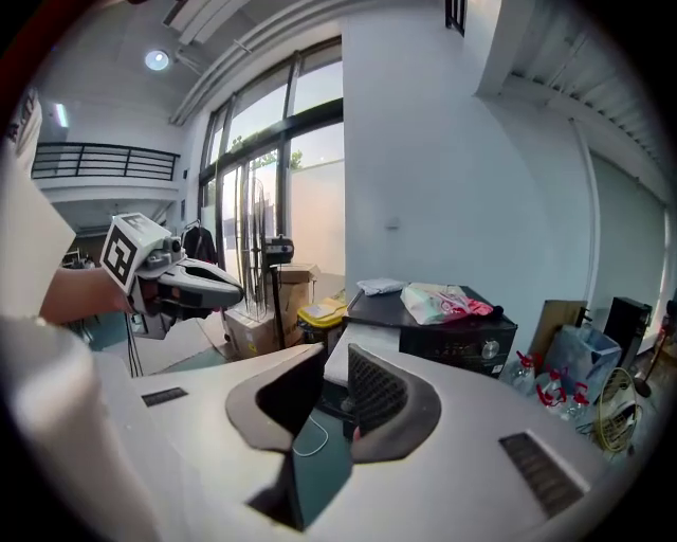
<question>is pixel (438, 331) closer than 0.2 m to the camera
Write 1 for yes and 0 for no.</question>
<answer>0</answer>
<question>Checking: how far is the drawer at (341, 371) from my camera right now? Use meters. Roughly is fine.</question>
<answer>0.3 m or so.</answer>
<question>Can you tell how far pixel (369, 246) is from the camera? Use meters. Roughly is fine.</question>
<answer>The camera is 1.2 m from pixel (369, 246).</answer>
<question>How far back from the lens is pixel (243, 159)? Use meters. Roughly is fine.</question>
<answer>2.0 m from the camera.</answer>
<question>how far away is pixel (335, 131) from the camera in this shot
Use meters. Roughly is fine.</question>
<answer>Roughly 1.5 m.</answer>
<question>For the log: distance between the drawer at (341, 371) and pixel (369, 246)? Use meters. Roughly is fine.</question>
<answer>They're about 1.0 m apart.</answer>
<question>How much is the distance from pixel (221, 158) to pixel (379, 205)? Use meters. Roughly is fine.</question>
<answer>Close to 3.1 m.</answer>
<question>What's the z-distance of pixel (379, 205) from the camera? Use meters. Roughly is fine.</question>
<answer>About 1.1 m.</answer>
